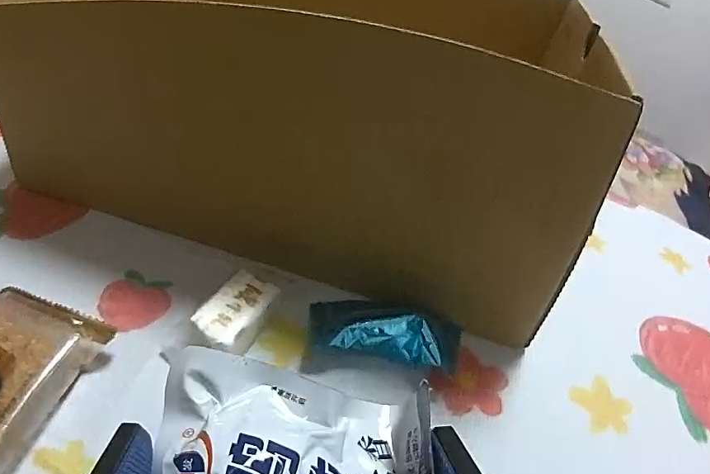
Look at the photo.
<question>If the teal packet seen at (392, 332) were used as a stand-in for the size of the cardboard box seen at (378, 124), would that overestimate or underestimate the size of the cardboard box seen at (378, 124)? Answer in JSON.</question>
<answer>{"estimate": "underestimate"}</answer>
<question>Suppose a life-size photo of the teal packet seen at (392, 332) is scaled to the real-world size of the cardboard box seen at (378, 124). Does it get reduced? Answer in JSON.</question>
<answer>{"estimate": "no"}</answer>
